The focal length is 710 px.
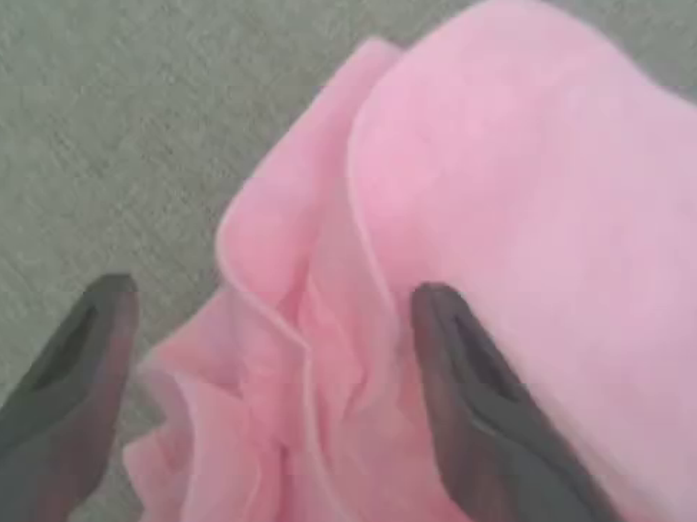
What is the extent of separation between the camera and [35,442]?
0.07m

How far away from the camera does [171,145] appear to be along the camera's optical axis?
0.536ft

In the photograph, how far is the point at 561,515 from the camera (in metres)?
0.08

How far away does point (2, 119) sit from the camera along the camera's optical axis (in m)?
0.16

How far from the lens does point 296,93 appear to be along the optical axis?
168mm

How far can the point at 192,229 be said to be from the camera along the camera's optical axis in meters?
0.16

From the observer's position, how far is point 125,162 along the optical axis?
0.16m

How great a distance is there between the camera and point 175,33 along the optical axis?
170mm

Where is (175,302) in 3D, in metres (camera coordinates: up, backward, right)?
(-0.009, -0.155, -0.038)

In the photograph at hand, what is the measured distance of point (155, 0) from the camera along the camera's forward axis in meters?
0.17
